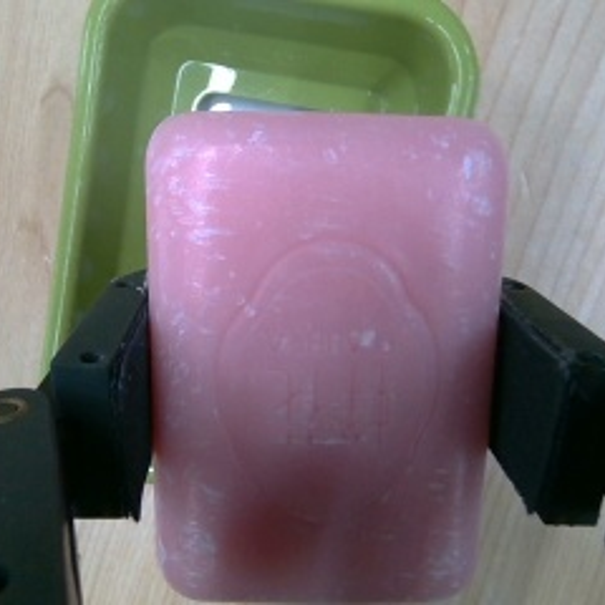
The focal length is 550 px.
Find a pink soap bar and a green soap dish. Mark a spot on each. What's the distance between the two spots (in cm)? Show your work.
Pink soap bar: at (326, 218), depth ~ 6.5 cm
Green soap dish: at (180, 56), depth ~ 13.9 cm
Difference across the image ~ 6.0 cm
Depth difference = 13.9 - 6.5 = 7.4 cm
Total distance = sqrt(difference across the image**2 + depth difference**2) = sqrt(6.0**2 + 7.4**2) = 9.5 cm
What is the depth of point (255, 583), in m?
0.074
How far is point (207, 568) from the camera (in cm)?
7.2
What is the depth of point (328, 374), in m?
0.068
